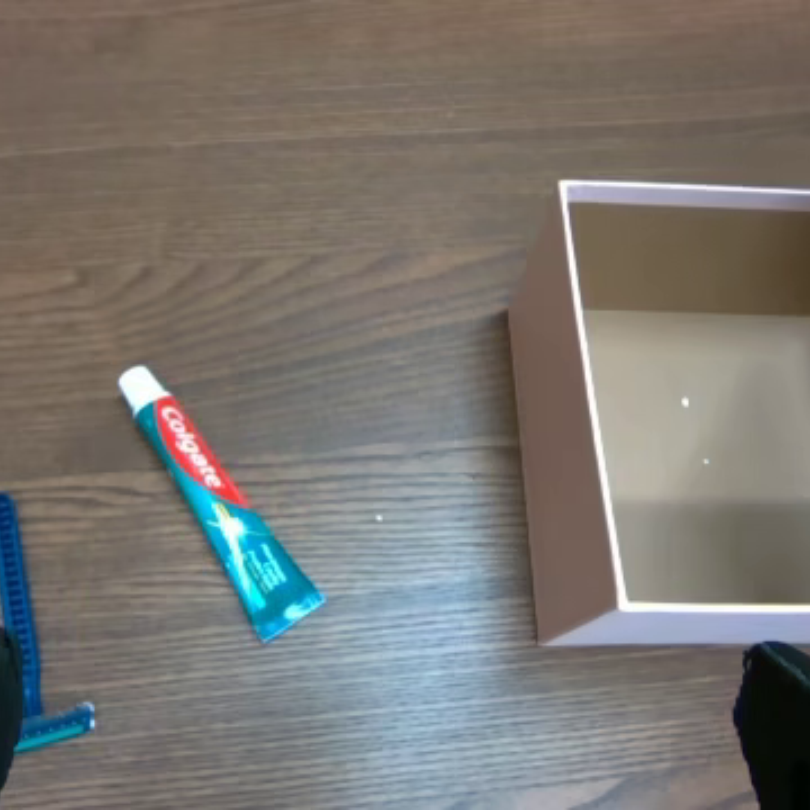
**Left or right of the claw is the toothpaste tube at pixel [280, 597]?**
Compared with the jaws, the toothpaste tube at pixel [280, 597] is off to the left.

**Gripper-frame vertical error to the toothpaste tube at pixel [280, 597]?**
The TCP, moving up or down in gripper coordinates to center on the toothpaste tube at pixel [280, 597], needs to go 146 mm down.

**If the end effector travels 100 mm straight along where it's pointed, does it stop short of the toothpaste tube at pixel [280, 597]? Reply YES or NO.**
YES

